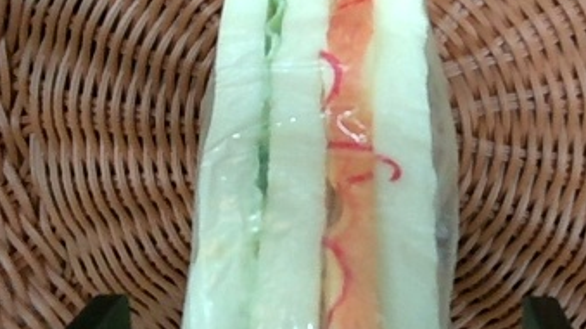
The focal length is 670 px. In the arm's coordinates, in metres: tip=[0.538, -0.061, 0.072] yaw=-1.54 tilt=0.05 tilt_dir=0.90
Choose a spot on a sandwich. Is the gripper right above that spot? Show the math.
Sandwich: pixel (325, 222)
Spot straight below the gripper: (331, 307)
Offset right in the image ~ 0.003 m
Offset up in the image ~ 0.031 m
Image right, in the arm's axes = (cos(yaw), sin(yaw)) = (cos(-1.54), sin(-1.54)) = (0.031, -1.000)
Image up, in the arm's axes = (-sin(yaw), cos(yaw)) = (1.000, 0.031)
Move = offset right * image right + offset up * image up = 0.003 * (0.031, -1.000) + 0.031 * (1.000, 0.031) = (0.031, -0.002) m
Target = tip + move = (0.538, -0.061) + (0.031, -0.002) = (0.569, -0.063) m
Distance to move = sqrt(0.031**2 + (-0.002)**2) = 0.031 m
Lined up (within 0.02 m)? 0.031 >= 0.02, so no
